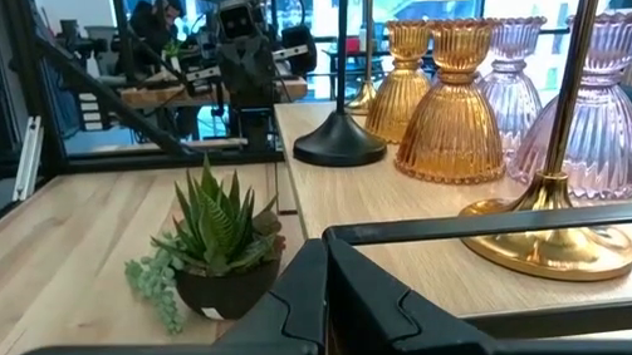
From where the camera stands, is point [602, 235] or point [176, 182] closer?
Point [602, 235].
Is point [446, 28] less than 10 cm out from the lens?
No.
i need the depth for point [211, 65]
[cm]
About 58.2 cm.
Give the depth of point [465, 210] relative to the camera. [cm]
About 20.7 cm.
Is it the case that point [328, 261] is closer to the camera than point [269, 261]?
Yes.
